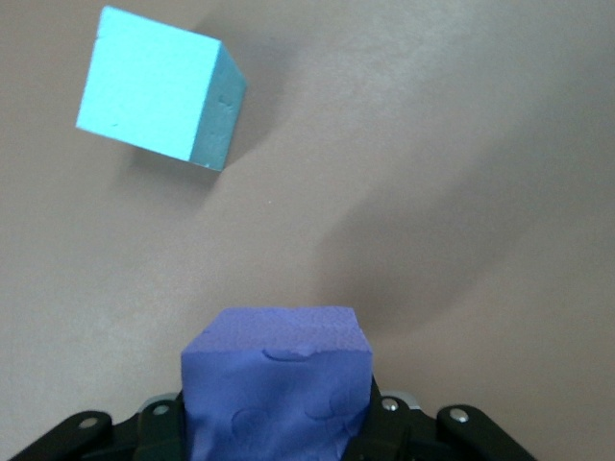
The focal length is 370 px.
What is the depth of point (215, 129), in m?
0.204
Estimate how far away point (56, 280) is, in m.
0.251
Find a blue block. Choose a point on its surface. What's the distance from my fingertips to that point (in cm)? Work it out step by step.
Where the fingertips would meet: pixel (285, 367), depth ~ 16.4 cm
Blue block: pixel (165, 85), depth ~ 17.7 cm
Forward = object depth - fingertip depth = 17.7 - 16.4 = 1.3 cm
Right of the fingertips ~ -5.8 cm
Down from the fingertips ~ -13.0 cm
Distance = sqrt(forward**2 + right**2 + down**2) = sqrt(1.3**2 + (-5.8)**2 + (-13.0)**2) = 14.3 cm
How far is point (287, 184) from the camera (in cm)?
23.8
